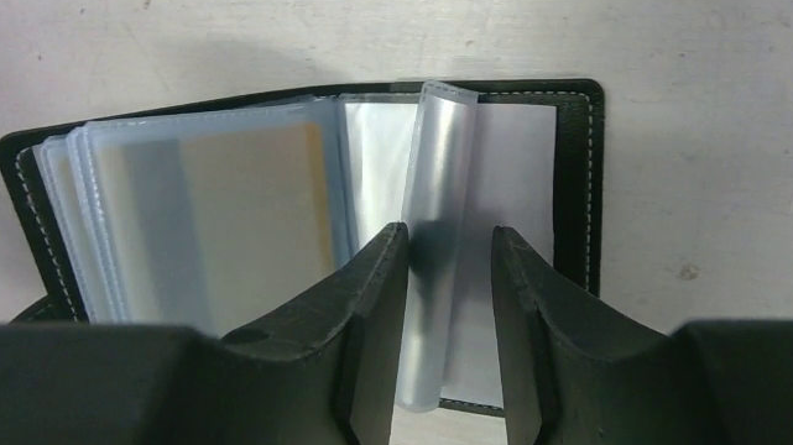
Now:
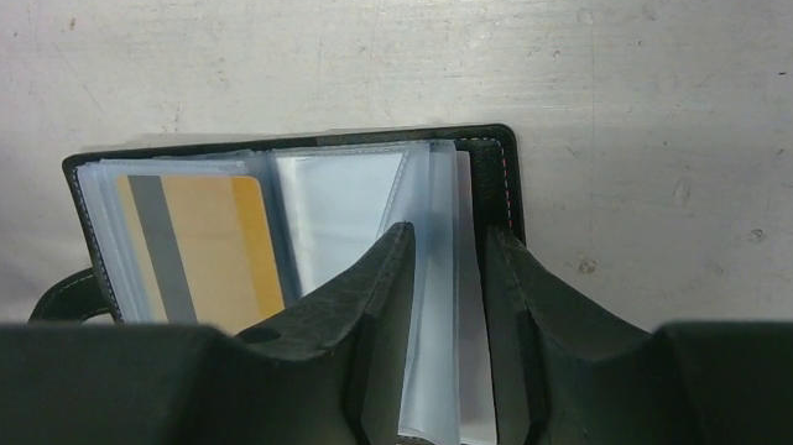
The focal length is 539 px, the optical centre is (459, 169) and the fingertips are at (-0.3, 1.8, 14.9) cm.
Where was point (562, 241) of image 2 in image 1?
[664, 246]
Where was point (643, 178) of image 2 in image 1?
[759, 186]
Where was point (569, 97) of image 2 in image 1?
[689, 101]
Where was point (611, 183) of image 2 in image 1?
[724, 190]
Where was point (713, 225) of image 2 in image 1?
out of view
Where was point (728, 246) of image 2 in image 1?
out of view
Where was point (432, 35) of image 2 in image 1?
[548, 31]
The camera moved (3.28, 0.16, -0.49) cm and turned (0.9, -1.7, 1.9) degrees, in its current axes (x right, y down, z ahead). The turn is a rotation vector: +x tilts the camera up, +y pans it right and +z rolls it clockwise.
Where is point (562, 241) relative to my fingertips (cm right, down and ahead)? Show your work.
Same point in image 1: (664, 246)
Lens distortion: small
With the camera's turn undone = (664, 246) rotated by (-0.9, 1.7, -1.9) degrees = (686, 248)
Parallax in x = 686 - 562 = 124 px
Pixels from centre = 686 - 459 = 227 px
Depth = (focal length × move right - pixels from centre × move ahead) / parallax = (539 × 3.28 - 227 × (-0.49)) / 124 = (1767.92 - (-111.23)) / 124 = 1879.15 / 124 = 15.2 cm
Right of the camera = (x - centre x) × depth / focal length = (562 - 459) × 15.2 / 539 = 2.9 cm
Down from the camera = (y - centre y) × depth / focal length = (241 - 169) × 15.2 / 539 = 2.0 cm
Offset = (right, down, depth) - fingertips = (2.9, 2.0, 15.2) - (-0.3, 1.8, 14.9) = (3.2, 0.2, 0.3) cm
If I closed now, would that point be between the fingertips? maybe
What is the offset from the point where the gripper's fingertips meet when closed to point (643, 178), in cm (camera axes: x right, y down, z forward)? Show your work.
Same point in image 1: (759, 186)
Lens distortion: small
With the camera's turn undone = (759, 186) rotated by (-0.9, 1.7, -1.9) degrees = (781, 184)
Parallax in x = 781 - 643 = 138 px
Pixels from centre = 781 - 459 = 322 px
Depth = (focal length × move right - pixels from centre × move ahead) / parallax = (539 × 3.28 - 322 × (-0.49)) / 138 = (1767.92 - (-157.78)) / 138 = 1925.7 / 138 = 14.0 cm
Right of the camera = (x - centre x) × depth / focal length = (643 - 459) × 14.0 / 539 = 4.8 cm
Down from the camera = (y - centre y) × depth / focal length = (178 - 169) × 14.0 / 539 = 0.2 cm
Offset = (right, down, depth) - fingertips = (4.8, 0.2, 14.0) - (-0.3, 1.8, 14.9) = (5.1, -1.6, -0.9) cm
If I closed now, would that point be between the fingertips? no
